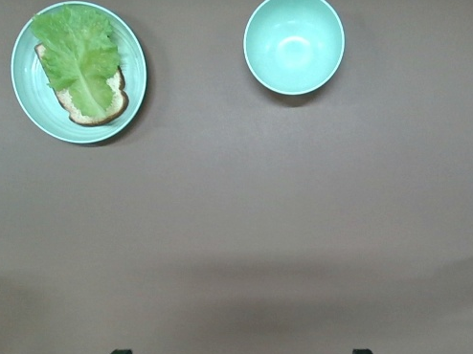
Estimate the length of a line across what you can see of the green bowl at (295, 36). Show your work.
Real size ≈ 13.7 cm
Opposite edges: (243, 42), (344, 42)
Size in the image = 344 - 243 = 101 px
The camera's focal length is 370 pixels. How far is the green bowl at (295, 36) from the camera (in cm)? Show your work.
Depth = focal length × real size / size in the image = 370 × 13.7 / 101 = 50.2 cm
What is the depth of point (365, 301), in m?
0.584
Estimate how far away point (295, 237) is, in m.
0.575
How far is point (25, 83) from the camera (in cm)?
54.4
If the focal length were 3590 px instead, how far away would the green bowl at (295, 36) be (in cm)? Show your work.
Depth = focal length × real size / size in the image = 3590 × 13.7 / 101 = 487.0 cm
